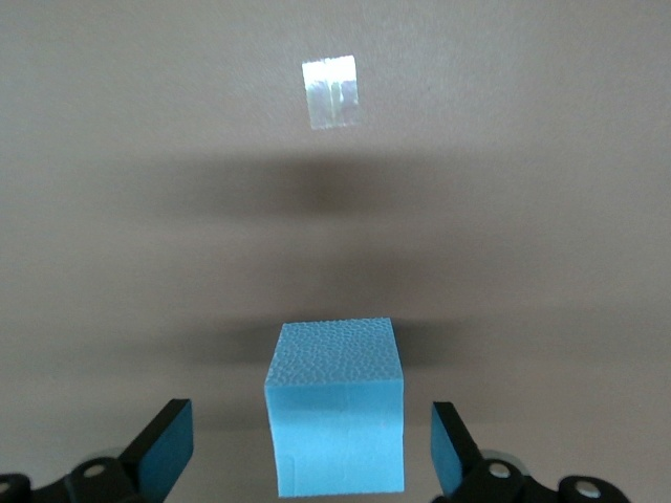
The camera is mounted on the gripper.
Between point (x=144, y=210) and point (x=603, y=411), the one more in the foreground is point (x=144, y=210).
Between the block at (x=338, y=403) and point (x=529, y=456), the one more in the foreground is the block at (x=338, y=403).
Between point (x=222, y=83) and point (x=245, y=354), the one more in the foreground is point (x=222, y=83).
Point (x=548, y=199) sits 20 cm from the camera.
